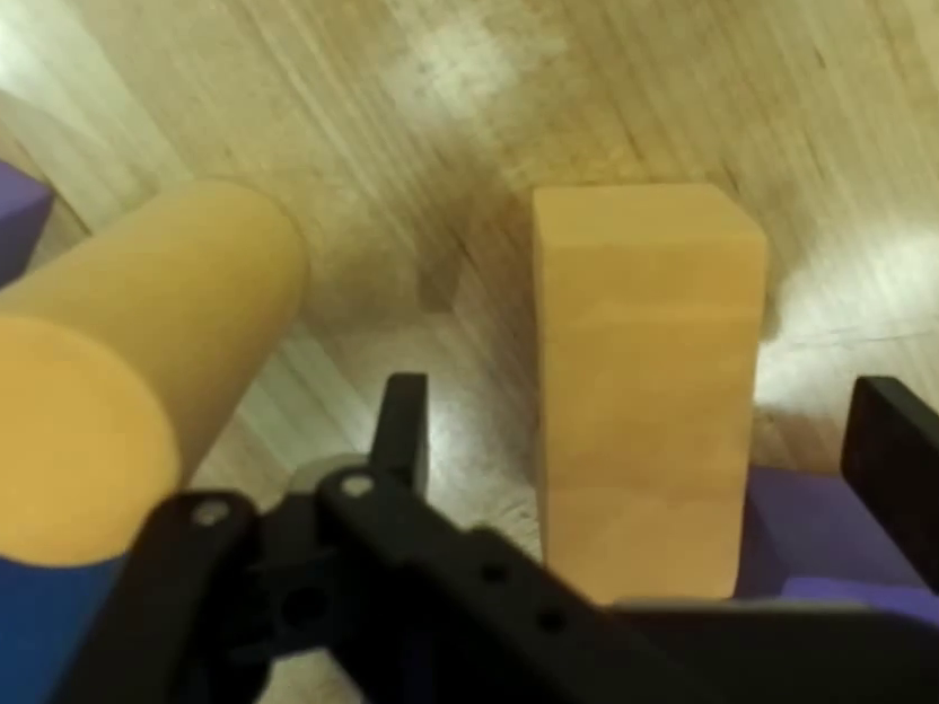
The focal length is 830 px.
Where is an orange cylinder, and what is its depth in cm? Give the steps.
Position in the image: (102, 384)
Edges: (18, 279), (208, 451)
Span in pixels = √((208 − 18)² + (451 − 279)²) = 256 px
Actual span ≈ 3.4 cm
Distance = focal length × actual span ÷ span in pixels = 830 × 3.4 ÷ 256 = 11.0 cm
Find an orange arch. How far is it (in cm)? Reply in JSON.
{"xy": [650, 395], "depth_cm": 14.6}
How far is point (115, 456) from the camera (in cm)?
10.9
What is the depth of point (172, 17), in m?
0.162
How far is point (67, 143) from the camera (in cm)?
17.2
